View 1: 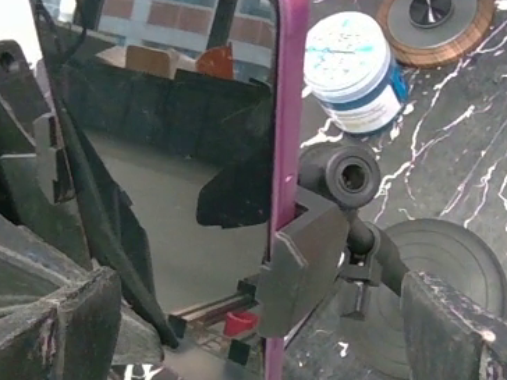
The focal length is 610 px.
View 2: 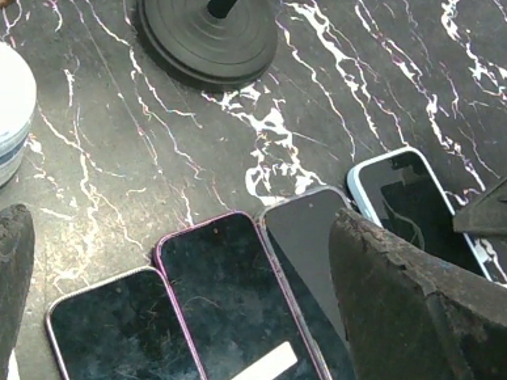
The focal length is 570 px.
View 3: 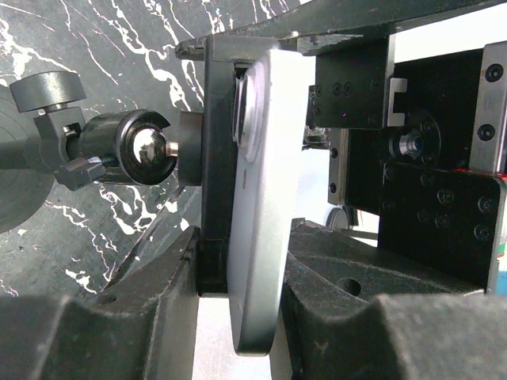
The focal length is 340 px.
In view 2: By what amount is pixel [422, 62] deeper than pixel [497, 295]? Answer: Around 42.7 cm
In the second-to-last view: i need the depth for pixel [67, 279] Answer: Around 31.8 cm
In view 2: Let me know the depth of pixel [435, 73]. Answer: Around 52.3 cm
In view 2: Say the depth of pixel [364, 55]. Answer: Around 49.2 cm
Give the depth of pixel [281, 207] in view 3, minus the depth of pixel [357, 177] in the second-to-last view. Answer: -35.3 cm
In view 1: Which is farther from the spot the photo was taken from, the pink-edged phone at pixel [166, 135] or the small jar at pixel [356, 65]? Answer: The small jar
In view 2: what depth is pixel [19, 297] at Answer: Around 13.3 cm
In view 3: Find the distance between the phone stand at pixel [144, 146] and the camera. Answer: Around 11.4 cm
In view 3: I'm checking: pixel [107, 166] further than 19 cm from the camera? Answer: No
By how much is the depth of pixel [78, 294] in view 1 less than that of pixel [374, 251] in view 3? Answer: 2.8 cm
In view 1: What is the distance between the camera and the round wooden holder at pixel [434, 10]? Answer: Around 46.8 cm
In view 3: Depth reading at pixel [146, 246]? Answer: Around 36.7 cm
